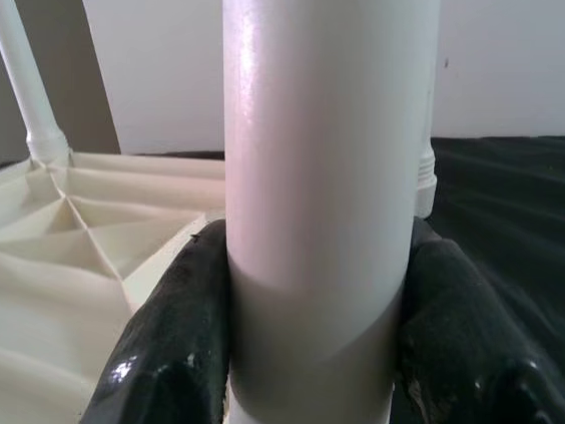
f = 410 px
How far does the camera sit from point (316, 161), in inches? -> Around 2.4 inches.
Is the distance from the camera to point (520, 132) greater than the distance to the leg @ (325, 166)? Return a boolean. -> True
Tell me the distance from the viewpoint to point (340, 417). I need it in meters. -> 0.074 meters or so.
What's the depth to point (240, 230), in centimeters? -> Around 7.0 centimeters.
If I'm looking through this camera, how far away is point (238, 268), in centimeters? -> Around 7.2 centimeters.
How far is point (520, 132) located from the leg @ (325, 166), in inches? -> That's roughly 22.8 inches.
